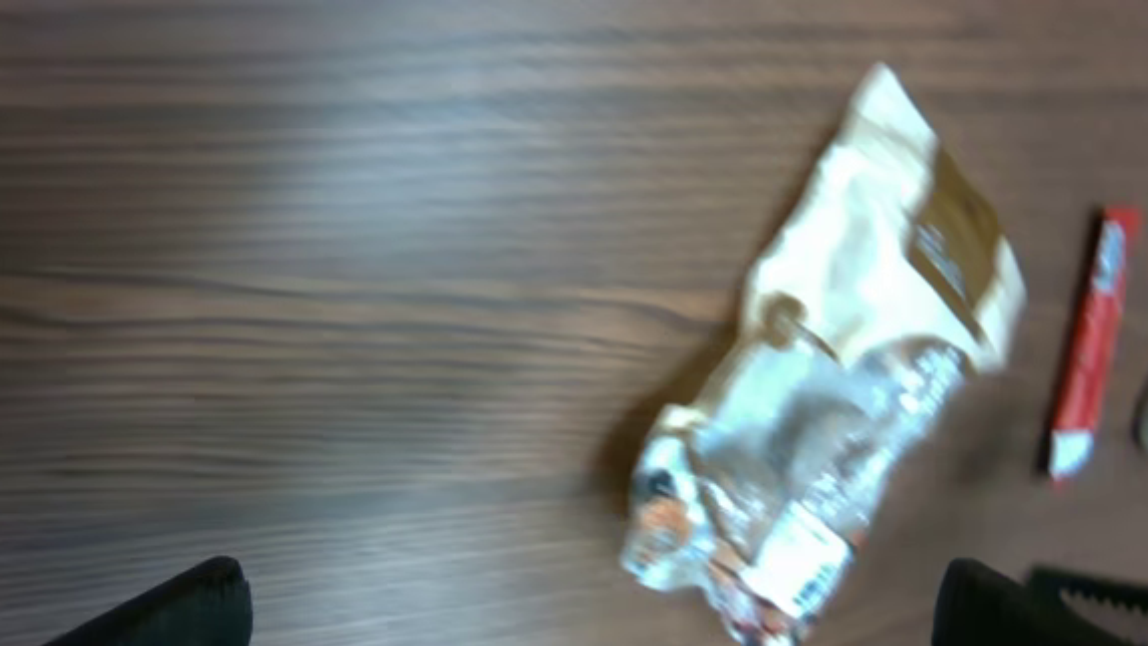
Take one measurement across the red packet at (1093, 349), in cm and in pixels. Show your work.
Actual span ≈ 15.7 cm
Opposite edges: (1062, 479), (1127, 208)
Span in pixels = √((1127 − 1062)² + (479 − 208)²) = 279 px
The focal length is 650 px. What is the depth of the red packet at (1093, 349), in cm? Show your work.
Distance from the camera = focal length × actual span ÷ span in pixels = 650 × 15.7 ÷ 279 = 36.6 cm
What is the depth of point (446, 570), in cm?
24.1
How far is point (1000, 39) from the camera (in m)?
0.278
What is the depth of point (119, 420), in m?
0.186
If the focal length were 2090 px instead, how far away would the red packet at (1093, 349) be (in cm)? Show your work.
Distance from the camera = focal length × actual span ÷ span in pixels = 2090 × 15.7 ÷ 279 = 117.6 cm
